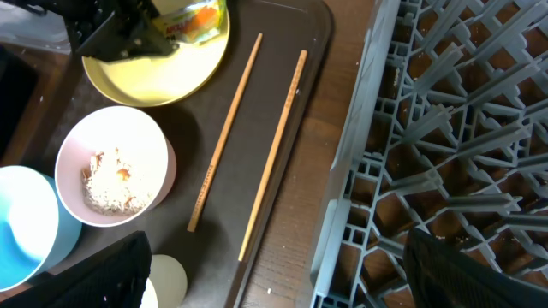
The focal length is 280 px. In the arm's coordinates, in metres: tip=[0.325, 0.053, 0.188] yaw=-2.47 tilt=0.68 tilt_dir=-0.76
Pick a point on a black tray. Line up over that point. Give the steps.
Black tray: pixel (292, 21)
Spot straight below the gripper: (293, 232)
Gap right in the image ≈ 0.001 m
Gap up in the image ≈ 0.244 m
Image right, in the arm's axes = (cos(yaw), sin(yaw)) = (cos(-2.47), sin(-2.47)) = (-0.783, -0.622)
Image up, in the arm's axes = (-sin(yaw), cos(yaw)) = (0.622, -0.783)
Move = gap right * image right + gap up * image up = 0.001 * (-0.783, -0.622) + 0.244 * (0.622, -0.783) = (0.151, -0.192) m
Goal = tip + move = (0.325, 0.053) + (0.151, -0.192) = (0.476, -0.139) m
Distance to move = sqrt(0.151^2 + (-0.192)^2) = 0.244 m
Lined up before the move (within 0.02 m)? 0.244 >= 0.02, so no
